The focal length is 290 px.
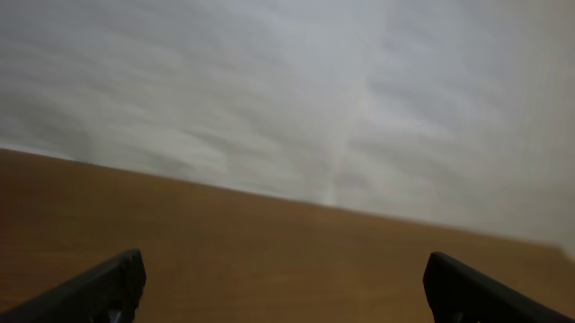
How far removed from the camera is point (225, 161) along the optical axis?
0.64 m

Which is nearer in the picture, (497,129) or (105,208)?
(105,208)

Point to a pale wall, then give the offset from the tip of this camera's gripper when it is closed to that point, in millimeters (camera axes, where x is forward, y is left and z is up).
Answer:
(287, 90), offset (509, -14, 186)

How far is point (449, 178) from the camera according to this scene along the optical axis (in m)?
0.74

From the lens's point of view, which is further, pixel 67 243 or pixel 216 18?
pixel 216 18

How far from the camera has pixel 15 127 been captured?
55.3cm

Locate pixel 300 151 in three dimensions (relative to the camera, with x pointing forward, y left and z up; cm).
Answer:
(65.7, -4.4, 2.5)

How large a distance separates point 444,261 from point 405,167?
2.197 ft

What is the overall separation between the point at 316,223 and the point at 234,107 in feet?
0.97

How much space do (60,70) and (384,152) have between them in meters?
0.69

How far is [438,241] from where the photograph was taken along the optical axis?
68.0 cm

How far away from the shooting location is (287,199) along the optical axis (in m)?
0.68

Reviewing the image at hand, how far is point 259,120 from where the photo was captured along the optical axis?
0.62 m

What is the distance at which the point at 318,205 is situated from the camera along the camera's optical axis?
2.278 ft

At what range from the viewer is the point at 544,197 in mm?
805

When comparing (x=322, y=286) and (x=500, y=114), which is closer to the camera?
(x=322, y=286)

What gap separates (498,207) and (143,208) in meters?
0.88

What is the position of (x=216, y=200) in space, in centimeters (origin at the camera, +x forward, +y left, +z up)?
(59.2, 13.0, -7.8)
